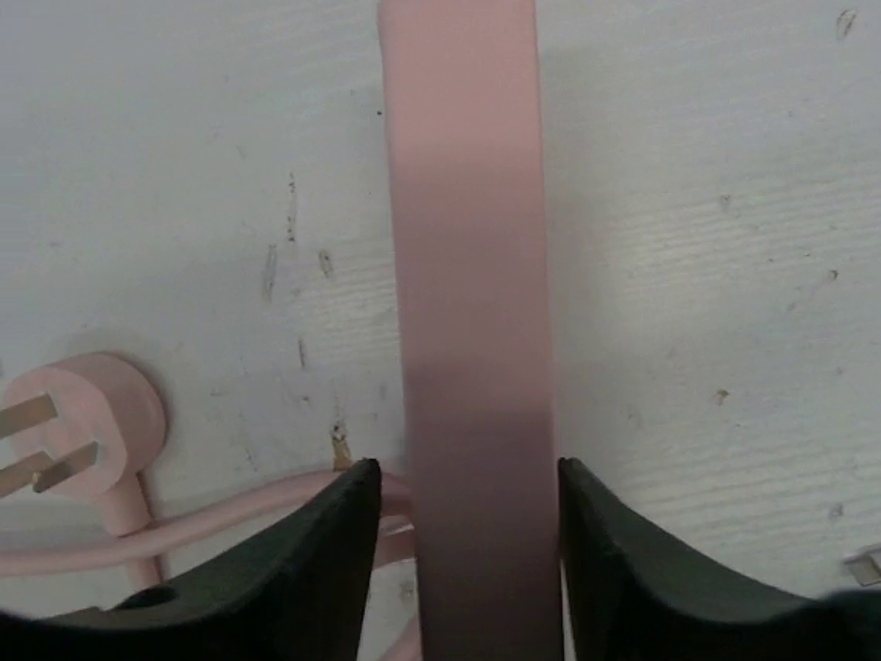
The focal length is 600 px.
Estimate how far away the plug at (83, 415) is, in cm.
15.9
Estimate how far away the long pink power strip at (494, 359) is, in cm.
11.5
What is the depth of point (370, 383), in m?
0.163
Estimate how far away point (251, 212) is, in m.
0.158
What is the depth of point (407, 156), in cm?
11.0
